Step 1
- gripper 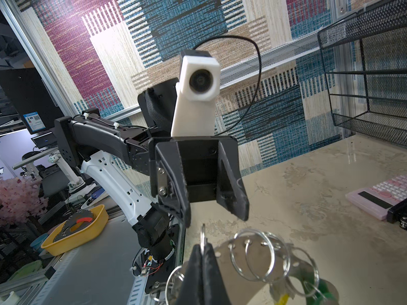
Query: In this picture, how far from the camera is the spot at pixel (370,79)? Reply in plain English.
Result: Looks like 56.5 cm.
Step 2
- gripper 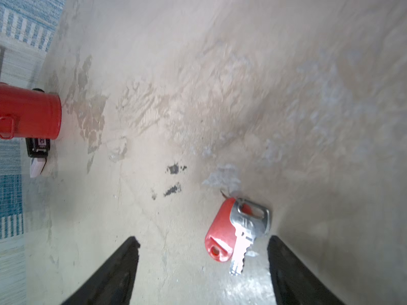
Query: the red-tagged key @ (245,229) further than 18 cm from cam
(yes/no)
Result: No
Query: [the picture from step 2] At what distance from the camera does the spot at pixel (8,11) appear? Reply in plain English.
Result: It's about 35.6 cm away.
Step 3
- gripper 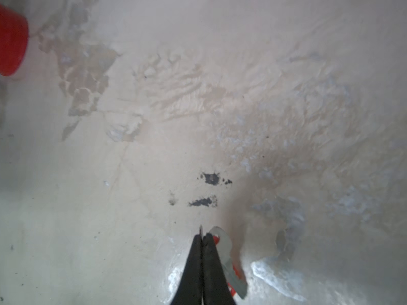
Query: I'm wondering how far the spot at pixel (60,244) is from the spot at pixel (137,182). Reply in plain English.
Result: They're about 12.7 cm apart.
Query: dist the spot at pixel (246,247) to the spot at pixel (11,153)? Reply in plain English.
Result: They're about 33.4 cm apart.
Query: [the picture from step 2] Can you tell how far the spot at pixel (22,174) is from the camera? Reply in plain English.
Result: Somewhere near 60.1 cm.
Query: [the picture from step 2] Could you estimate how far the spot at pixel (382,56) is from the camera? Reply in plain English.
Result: Around 7.9 cm.
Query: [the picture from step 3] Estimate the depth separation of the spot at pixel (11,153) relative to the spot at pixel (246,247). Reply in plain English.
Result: Around 12.5 cm, I think.
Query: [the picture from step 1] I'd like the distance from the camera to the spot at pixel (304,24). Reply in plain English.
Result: 60.5 cm from the camera.
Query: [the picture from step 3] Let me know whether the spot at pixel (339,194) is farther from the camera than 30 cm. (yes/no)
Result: No
